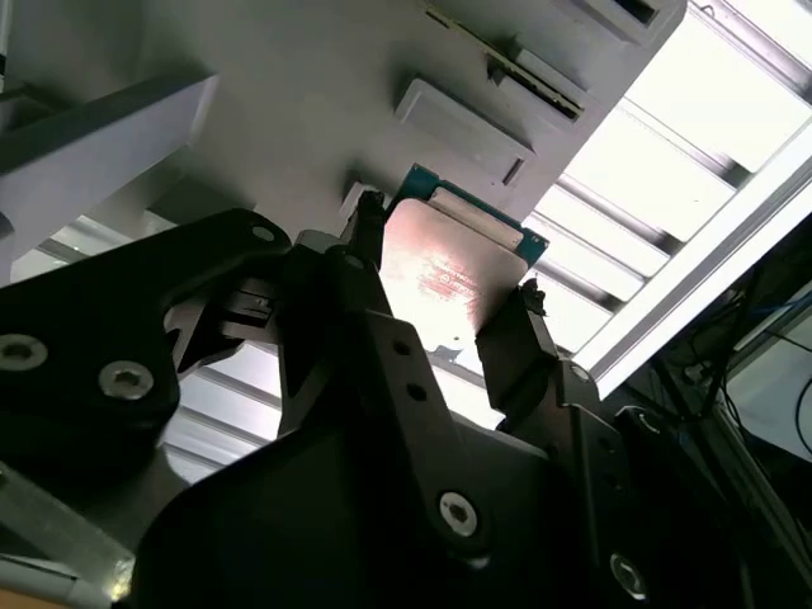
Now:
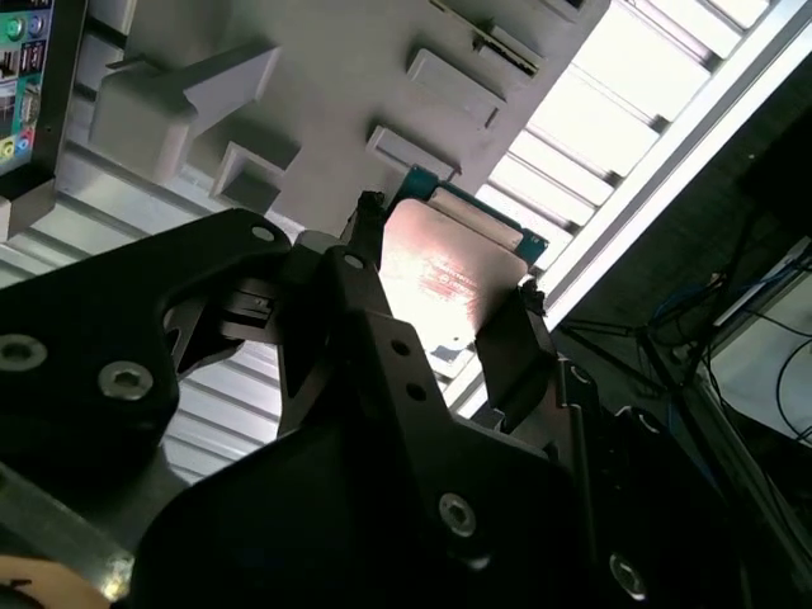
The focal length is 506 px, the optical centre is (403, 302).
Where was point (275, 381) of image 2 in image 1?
hidden
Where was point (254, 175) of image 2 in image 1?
hidden
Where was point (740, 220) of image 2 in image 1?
hidden
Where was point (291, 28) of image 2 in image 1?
[232, 50]
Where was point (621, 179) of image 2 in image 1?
[679, 244]
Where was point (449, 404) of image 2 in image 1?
hidden
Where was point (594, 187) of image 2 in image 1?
[644, 254]
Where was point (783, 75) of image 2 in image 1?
out of view
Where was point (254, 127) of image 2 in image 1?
[190, 181]
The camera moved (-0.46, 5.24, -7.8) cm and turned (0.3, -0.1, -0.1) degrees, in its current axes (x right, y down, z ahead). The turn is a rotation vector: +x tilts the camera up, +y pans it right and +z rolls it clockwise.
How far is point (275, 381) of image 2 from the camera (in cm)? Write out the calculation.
Match in image 1: hidden, so can't triangulate
Depth by eye: about 43.0 cm
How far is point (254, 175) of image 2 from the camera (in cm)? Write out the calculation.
Match in image 1: hidden, so can't triangulate
Depth by eye: about 31.9 cm
